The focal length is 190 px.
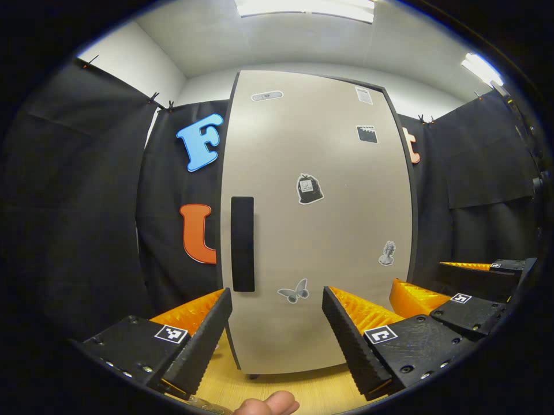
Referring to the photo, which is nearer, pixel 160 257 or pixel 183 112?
pixel 160 257

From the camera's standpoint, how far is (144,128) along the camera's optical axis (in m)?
0.662

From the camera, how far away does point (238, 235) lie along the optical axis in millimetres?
267

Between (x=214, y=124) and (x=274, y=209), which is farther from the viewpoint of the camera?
(x=214, y=124)

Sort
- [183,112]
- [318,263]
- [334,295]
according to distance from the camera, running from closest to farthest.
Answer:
1. [334,295]
2. [318,263]
3. [183,112]

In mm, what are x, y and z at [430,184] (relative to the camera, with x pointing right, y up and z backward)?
(848, 148, -742)

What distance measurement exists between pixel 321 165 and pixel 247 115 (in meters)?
0.172

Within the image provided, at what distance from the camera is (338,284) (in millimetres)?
268

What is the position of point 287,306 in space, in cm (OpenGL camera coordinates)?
(1.6, -18.7, -26.2)

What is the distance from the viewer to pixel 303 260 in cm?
27.2

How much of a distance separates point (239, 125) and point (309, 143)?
0.425 ft

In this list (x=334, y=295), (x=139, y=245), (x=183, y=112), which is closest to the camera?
(x=334, y=295)

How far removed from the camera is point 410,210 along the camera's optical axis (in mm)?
286

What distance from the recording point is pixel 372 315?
0.280ft

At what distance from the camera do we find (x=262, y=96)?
0.302 meters

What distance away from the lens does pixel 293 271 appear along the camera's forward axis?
0.269m

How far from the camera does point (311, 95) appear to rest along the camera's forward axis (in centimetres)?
30.8

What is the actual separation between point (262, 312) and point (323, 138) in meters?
0.359

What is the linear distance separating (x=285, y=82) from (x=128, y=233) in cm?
86.7

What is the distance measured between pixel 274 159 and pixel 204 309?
256 millimetres

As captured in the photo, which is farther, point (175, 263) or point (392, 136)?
point (175, 263)

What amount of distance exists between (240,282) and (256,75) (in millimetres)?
476

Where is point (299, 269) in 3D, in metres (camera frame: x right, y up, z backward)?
(0.034, -0.111, -0.270)
